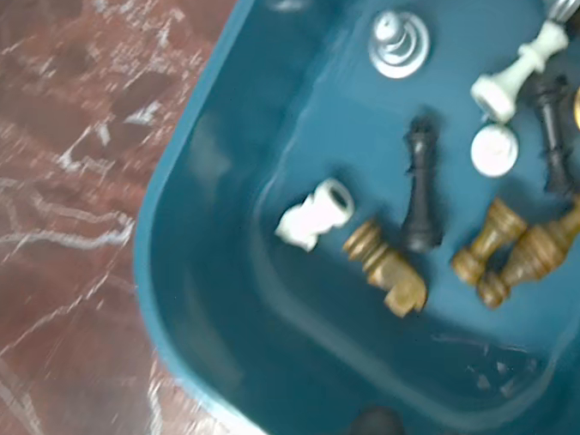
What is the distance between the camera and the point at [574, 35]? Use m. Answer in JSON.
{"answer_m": 0.206}
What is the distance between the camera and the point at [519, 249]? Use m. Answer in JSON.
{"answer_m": 0.209}
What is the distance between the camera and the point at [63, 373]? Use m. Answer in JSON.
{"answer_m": 0.299}
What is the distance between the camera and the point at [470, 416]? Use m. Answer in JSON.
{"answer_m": 0.227}
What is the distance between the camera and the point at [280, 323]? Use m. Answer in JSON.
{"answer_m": 0.247}
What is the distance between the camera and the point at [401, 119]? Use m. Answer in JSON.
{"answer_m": 0.233}
